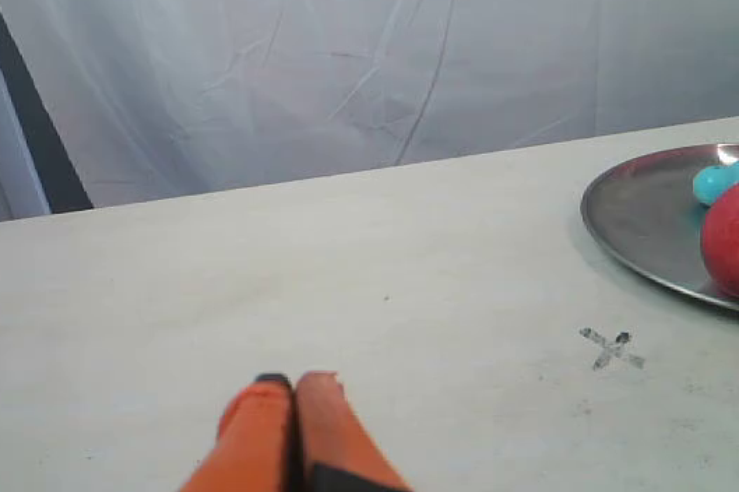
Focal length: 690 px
Q1. How far back from the lens is the red apple-like ball located at <721, 221>? [m] Leave out the unit.
A1. 0.409

Q2. How far across, left or right, is the red apple-like ball located at <721, 221> from the jaws? [m]
A2. right 0.252

